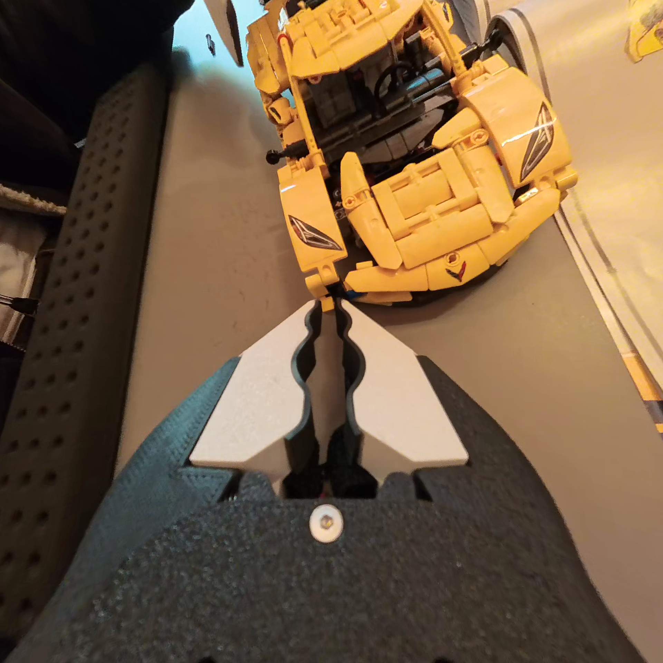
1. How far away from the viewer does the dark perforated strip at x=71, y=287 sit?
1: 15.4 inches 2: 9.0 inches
2: 9.0 inches
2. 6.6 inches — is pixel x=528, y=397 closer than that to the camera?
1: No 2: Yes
2: Yes
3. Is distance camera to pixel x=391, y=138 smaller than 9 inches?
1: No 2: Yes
2: Yes
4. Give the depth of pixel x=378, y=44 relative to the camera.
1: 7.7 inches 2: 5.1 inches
2: 5.1 inches
